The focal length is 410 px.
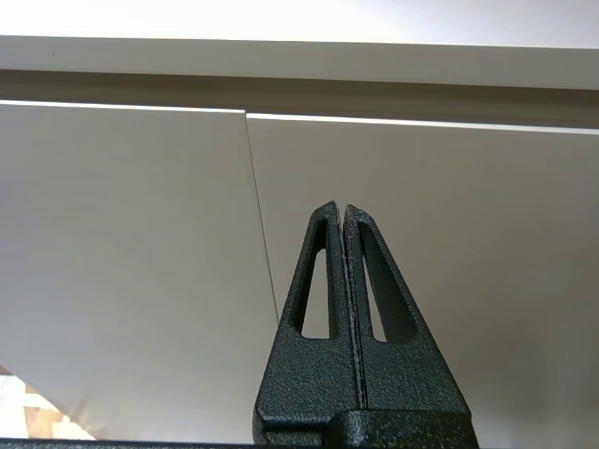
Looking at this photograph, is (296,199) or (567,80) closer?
(567,80)

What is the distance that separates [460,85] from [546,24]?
0.06 metres

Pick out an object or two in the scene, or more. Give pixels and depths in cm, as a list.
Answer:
- white cabinet doors [469, 262]: 34.5 cm

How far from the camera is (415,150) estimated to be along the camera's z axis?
0.919 feet

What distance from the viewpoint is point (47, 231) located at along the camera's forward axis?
16.04 inches

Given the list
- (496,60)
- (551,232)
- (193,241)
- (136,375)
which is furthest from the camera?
(136,375)

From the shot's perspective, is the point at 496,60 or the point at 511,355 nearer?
the point at 496,60

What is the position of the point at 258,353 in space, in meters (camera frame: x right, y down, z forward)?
(-0.052, 0.164, 0.514)

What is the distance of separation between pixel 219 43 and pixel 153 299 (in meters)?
0.31

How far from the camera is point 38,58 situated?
0.29m

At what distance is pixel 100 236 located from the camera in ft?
1.31

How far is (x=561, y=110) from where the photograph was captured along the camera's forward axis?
0.26 meters

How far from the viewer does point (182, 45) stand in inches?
10.51

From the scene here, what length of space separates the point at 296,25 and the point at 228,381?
0.49 metres

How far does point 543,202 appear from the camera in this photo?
0.962 ft

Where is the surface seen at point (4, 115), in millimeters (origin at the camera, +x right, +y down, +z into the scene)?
(-229, -85, 318)

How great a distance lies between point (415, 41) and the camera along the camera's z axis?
243 millimetres

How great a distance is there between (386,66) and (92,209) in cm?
28.6
